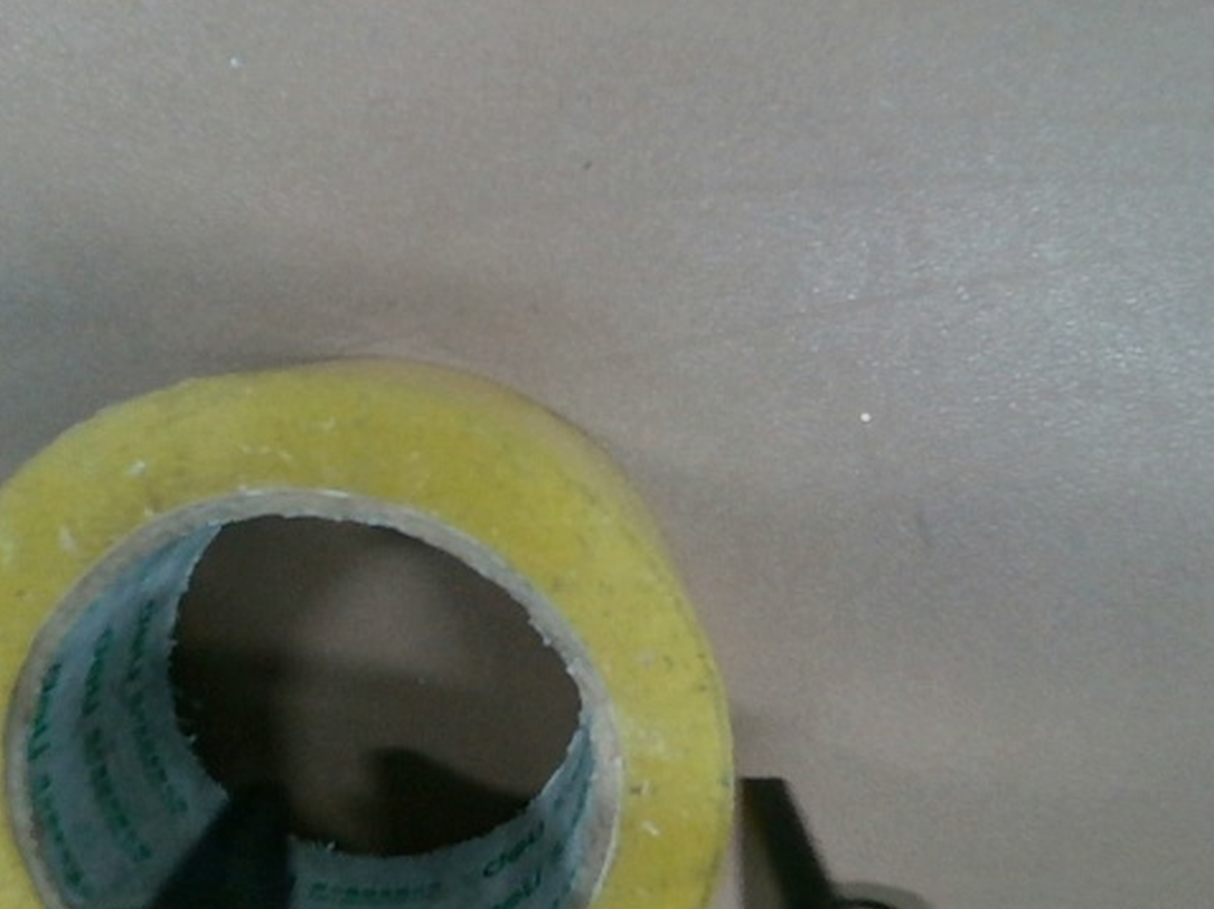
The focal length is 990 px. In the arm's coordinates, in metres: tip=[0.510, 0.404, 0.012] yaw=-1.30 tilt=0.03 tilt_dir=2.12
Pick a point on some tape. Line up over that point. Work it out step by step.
Tape: pixel (49, 785)
Spot straight below the gripper: (516, 793)
Gap right in the picture ≈ -0.060 m
Gap up in the picture ≈ 0.020 m
Picture right, in the arm's axes = (cos(yaw), sin(yaw)) = (cos(-1.30), sin(-1.30)) = (0.267, -0.964)
Picture up, in the arm's axes = (-sin(yaw), cos(yaw)) = (0.964, 0.267)
Move = gap right × picture right + gap up × picture up = -0.060 × (0.267, -0.964) + 0.020 × (0.964, 0.267) = (0.003, 0.063) m
Target = tip + move = (0.510, 0.404) + (0.003, 0.063) = (0.513, 0.467) m
Distance to move = √(0.003² + 0.063²) = 0.063 m
Lined up to begin with (within 0.02 m)? 0.063 ≥ 0.02, so no
